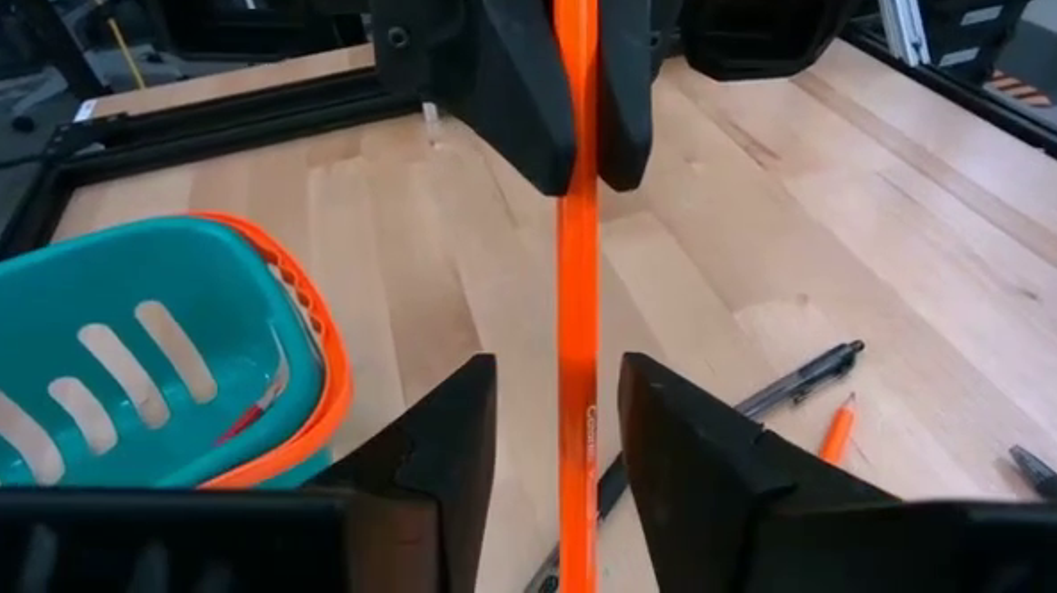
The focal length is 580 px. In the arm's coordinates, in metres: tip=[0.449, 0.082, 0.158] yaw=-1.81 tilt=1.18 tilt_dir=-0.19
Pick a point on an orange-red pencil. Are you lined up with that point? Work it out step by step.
Orange-red pencil: at (574, 291)
Spot straight below the gripper: (561, 378)
Error right in the image ≈ 0.004 m
Error up in the image ≈ 0.009 m
Image right, in the arm's axes = (cos(yaw), sin(yaw)) = (cos(-1.81), sin(-1.81)) = (-0.237, -0.972)
Image up, in the arm's axes = (-sin(yaw), cos(yaw)) = (0.972, -0.237)
Move = error right · image right + error up · image up = 0.004 · (-0.237, -0.972) + 0.009 · (0.972, -0.237) = (0.008, -0.006) m
Target = tip + move = (0.449, 0.082) + (0.008, -0.006) = (0.457, 0.076) m
Distance to move = √(0.008² + (-0.006)²) = 0.010 m
Lined up (within 0.02 m)? 0.010 < 0.02, so yes
